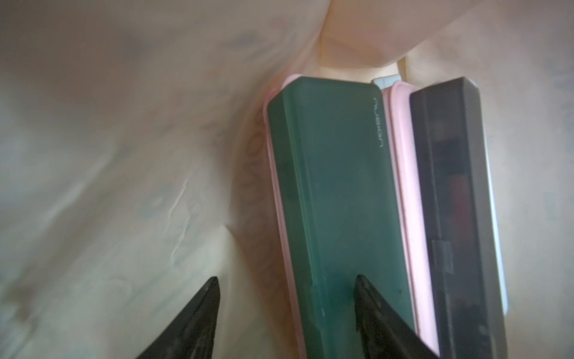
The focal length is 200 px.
What lateral correction lines the TCP up with the green case @ x=327, y=125?
Probably 2.2 cm right.
Distance the end effector must still advance to draw level with the green case @ x=327, y=125?
Estimated 4.1 cm.
